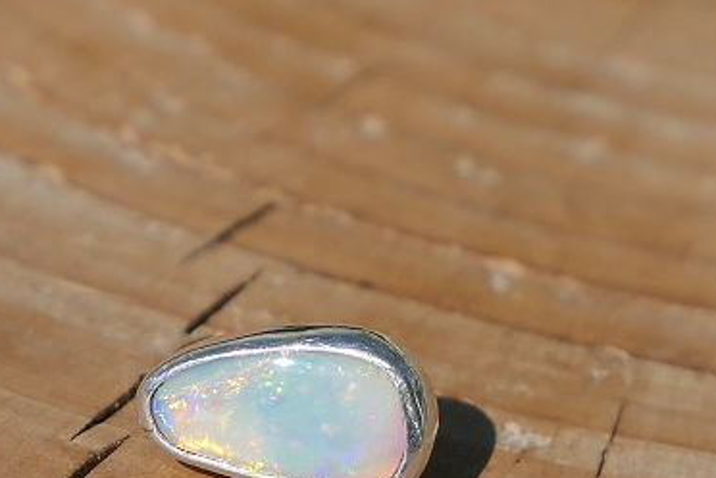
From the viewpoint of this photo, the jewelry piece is 12.2 cm away.
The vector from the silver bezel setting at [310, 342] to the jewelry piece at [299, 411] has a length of 0.3 cm.
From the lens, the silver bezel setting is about 12.2 cm away.
